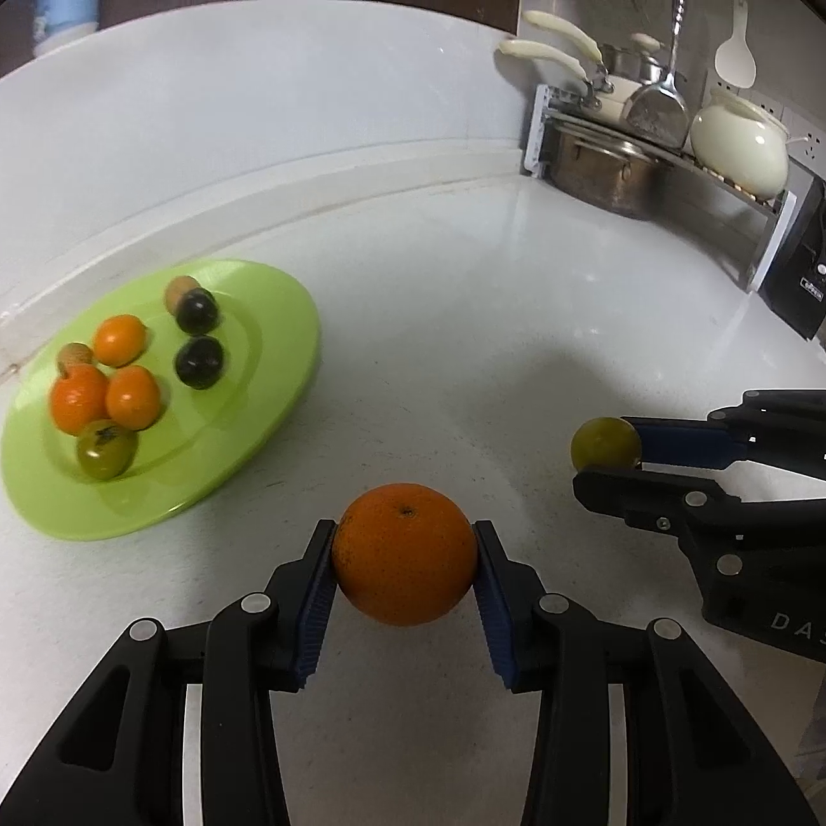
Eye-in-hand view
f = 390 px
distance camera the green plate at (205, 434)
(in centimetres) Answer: 16.4 cm
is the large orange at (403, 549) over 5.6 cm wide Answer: No
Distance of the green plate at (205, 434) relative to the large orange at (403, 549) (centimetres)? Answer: 11.8 cm
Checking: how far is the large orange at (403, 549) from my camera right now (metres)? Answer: 0.095 m
